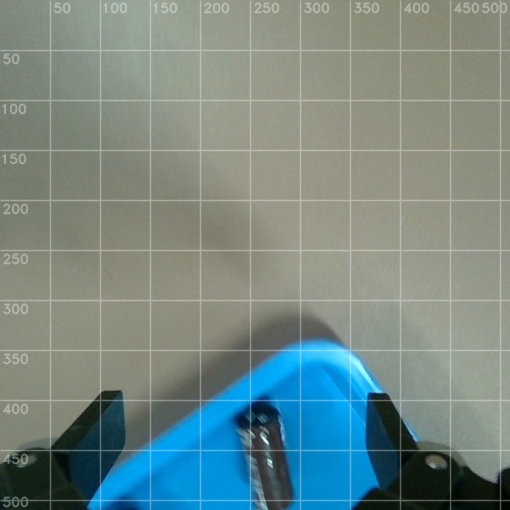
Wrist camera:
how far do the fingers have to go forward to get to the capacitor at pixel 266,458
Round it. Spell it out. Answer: nine centimetres
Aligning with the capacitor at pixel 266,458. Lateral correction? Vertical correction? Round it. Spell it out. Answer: right by one centimetre / down by seven centimetres
